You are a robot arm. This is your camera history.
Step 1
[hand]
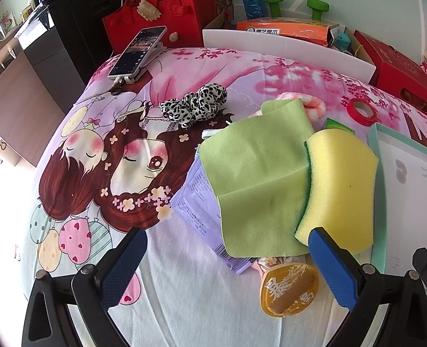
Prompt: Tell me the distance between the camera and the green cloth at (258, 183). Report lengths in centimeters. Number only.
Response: 14.3

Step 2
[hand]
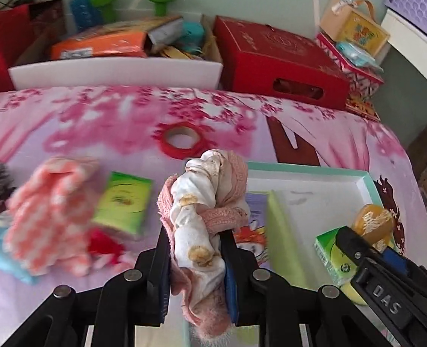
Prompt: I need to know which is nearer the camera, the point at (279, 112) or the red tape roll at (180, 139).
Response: red tape roll at (180, 139)

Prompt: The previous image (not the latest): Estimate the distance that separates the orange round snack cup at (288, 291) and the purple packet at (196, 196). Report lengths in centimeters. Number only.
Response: 11.2

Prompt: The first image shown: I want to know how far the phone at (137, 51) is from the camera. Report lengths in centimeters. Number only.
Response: 31.6

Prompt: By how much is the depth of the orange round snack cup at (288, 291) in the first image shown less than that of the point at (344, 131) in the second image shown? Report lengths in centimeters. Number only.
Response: 28.6

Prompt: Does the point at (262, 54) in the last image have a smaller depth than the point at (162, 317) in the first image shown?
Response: No

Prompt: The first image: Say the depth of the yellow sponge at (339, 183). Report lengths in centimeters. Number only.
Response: 11.7

